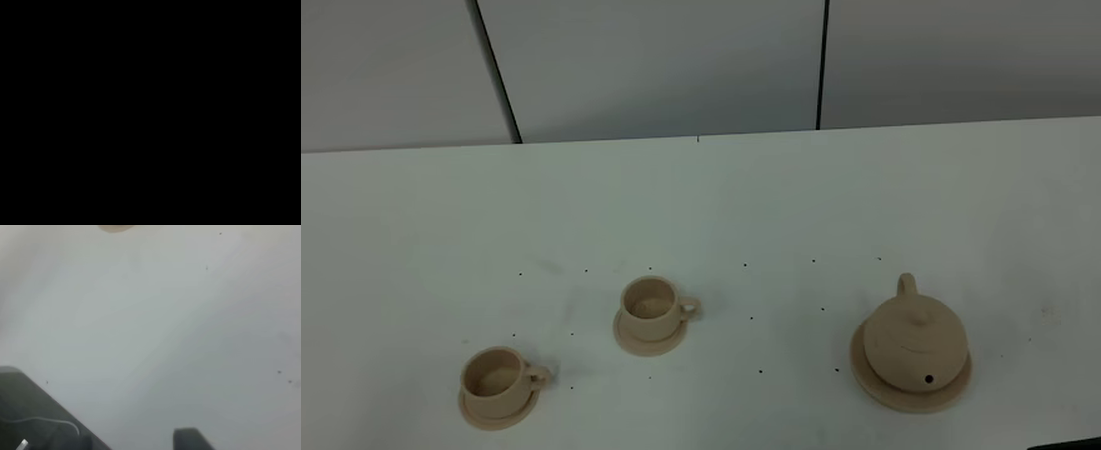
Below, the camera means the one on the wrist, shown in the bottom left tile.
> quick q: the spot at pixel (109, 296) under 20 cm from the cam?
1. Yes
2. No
2
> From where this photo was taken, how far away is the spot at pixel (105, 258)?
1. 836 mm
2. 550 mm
2
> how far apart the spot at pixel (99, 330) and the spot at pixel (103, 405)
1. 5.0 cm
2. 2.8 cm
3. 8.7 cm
3
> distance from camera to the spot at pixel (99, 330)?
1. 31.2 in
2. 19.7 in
2
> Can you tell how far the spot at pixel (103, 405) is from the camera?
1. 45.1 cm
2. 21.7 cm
1
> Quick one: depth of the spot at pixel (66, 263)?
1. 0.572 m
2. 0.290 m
1
